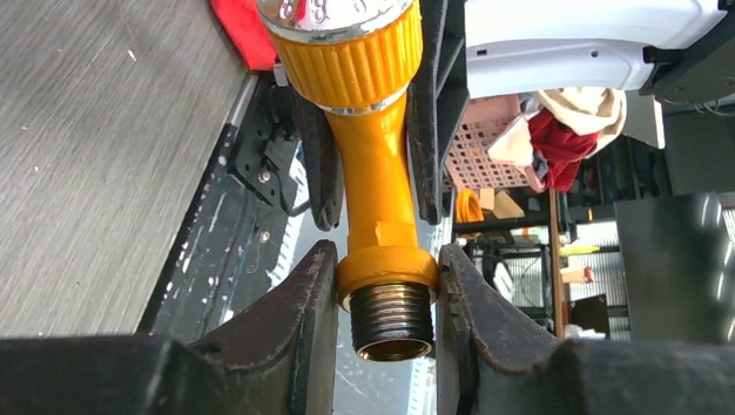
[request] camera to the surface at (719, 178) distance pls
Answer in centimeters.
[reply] 410.5 cm
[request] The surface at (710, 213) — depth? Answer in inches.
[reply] 143.9 in
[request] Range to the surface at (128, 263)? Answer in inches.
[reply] 13.5 in
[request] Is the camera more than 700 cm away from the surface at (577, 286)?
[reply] no
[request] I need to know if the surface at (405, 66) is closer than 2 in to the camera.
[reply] no
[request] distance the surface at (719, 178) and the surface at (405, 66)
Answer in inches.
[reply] 195.4 in
